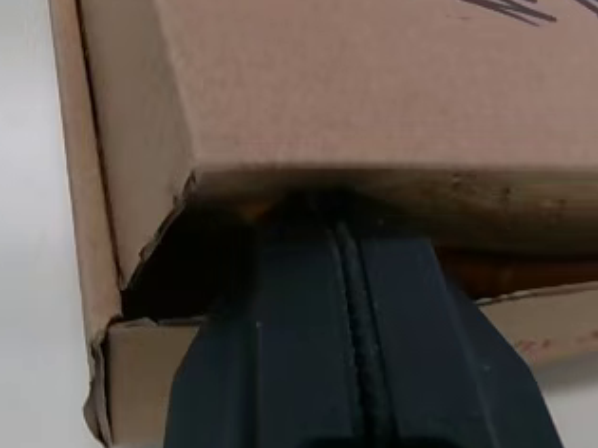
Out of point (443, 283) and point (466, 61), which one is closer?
point (443, 283)

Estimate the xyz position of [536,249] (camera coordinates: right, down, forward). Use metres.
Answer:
(0.034, 0.004, 0.110)

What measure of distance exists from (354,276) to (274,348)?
13 mm

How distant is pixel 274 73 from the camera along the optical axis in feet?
0.271

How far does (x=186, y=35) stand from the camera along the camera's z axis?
8.2cm

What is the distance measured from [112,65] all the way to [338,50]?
0.112 feet

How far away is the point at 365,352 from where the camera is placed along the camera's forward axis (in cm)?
6.8

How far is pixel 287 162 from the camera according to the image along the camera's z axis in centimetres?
7.4

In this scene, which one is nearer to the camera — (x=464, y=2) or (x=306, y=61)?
(x=306, y=61)

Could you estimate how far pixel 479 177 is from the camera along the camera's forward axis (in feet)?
0.282

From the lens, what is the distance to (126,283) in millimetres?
89

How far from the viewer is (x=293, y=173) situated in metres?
0.075

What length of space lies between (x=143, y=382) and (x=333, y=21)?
0.172ft

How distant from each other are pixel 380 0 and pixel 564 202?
0.037m

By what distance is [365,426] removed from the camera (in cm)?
6.3

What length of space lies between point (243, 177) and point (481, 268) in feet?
0.164

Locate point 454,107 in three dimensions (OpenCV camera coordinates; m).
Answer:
(0.019, -0.014, 0.090)

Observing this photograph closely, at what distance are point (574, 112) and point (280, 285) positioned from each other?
2.04 inches

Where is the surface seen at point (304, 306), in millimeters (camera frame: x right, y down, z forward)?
(0, 8, 71)

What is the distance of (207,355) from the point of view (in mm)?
73
